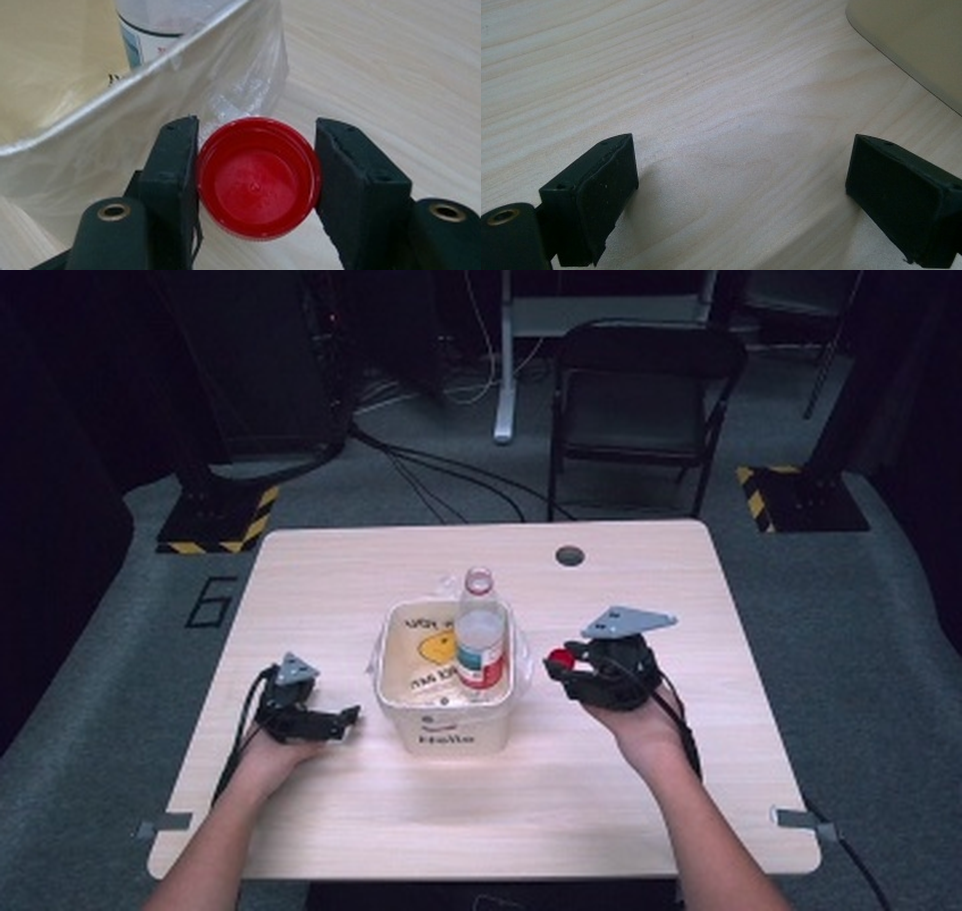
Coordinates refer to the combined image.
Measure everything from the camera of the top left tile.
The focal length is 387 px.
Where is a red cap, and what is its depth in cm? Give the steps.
Pixel: (256, 176)
Endpoints: (259, 117), (259, 238)
Apparent span = 238 - 117 = 121 px
Physical span ~ 2.9 cm
Depth = focal length * physical span / apparent span = 387 * 2.9 / 121 = 9.3 cm
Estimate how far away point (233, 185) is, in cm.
9.6
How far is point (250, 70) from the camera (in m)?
0.180
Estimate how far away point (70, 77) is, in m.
0.298
